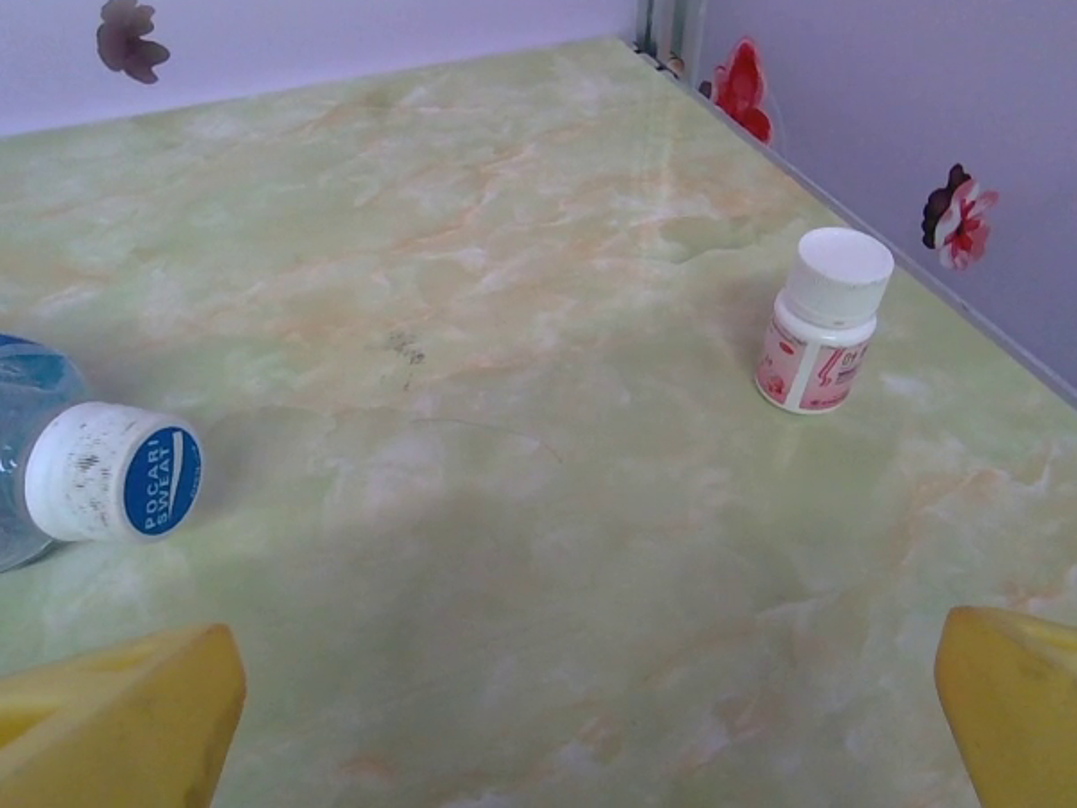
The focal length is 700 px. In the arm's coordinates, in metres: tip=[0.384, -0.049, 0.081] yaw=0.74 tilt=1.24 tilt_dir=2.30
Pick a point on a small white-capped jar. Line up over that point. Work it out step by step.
Small white-capped jar: pixel (825, 325)
Going straight down, the gripper lands at: (588, 803)
Gap right in the image ≈ 0.067 m
Gap up in the image ≈ 0.105 m
Image right, in the arm's axes = (cos(yaw), sin(yaw)) = (cos(0.74), sin(0.74)) = (0.738, 0.674)
Image up, in the arm's axes = (-sin(yaw), cos(yaw)) = (-0.674, 0.738)
Move = gap right * image right + gap up * image up = 0.067 * (0.738, 0.674) + 0.105 * (-0.674, 0.738) = (-0.021, 0.123) m
New position = tip + move = (0.384, -0.049) + (-0.021, 0.123) = (0.363, 0.074) m
Distance to move = sqrt((-0.021)^2 + 0.123^2) = 0.125 m
Lined up before the move (within 0.02 m)? 0.125 >= 0.02, so no
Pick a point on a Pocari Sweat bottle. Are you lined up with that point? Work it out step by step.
Pocari Sweat bottle: pixel (68, 468)
Going straight down, the gripper lands at: (588, 803)
Gap right in the image ≈ -0.106 m
Gap up in the image ≈ 0.050 m
Image right, in the arm's axes = (cos(yaw), sin(yaw)) = (cos(0.74), sin(0.74)) = (0.738, 0.674)
Image up, in the arm's axes = (-sin(yaw), cos(yaw)) = (-0.674, 0.738)
Move = gap right * image right + gap up * image up = -0.106 * (0.738, 0.674) + 0.050 * (-0.674, 0.738) = (-0.112, -0.035) m
New position = tip + move = (0.384, -0.049) + (-0.112, -0.035) = (0.272, -0.084) m
Distance to move = sqrt((-0.112)^2 + (-0.035)^2) = 0.117 m
Lined up (within 0.02 m)? 0.117 >= 0.02, so no
